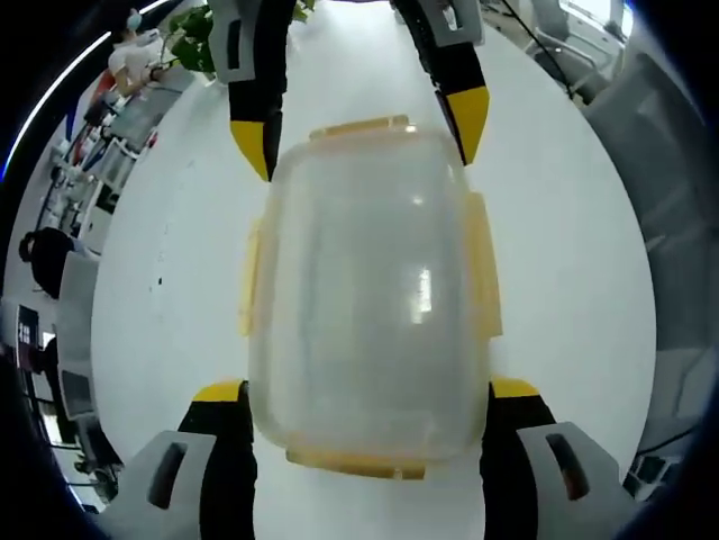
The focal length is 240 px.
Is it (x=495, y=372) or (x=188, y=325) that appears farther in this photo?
(x=188, y=325)

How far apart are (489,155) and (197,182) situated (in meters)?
0.372

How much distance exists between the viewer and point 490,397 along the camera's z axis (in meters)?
0.082

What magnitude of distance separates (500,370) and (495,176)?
15.4 centimetres

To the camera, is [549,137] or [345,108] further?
[345,108]

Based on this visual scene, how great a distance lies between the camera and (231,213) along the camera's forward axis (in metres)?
0.226

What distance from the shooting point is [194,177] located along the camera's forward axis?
0.913ft

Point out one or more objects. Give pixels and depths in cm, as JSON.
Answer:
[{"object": "white table", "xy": [562, 270], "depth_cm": 13.7}]

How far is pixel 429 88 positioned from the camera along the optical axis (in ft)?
0.709

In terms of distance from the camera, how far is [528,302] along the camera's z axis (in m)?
0.140

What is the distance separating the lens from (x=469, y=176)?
175 mm

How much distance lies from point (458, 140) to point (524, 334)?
0.431 ft

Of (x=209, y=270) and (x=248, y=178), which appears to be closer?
(x=209, y=270)

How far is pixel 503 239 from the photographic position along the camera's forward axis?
0.510 ft

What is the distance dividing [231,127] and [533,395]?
194 millimetres

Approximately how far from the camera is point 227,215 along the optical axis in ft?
0.745

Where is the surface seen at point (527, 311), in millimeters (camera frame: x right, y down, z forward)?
(114, 28, 138)

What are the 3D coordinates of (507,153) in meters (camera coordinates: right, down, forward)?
(0.131, -0.108, 0.172)
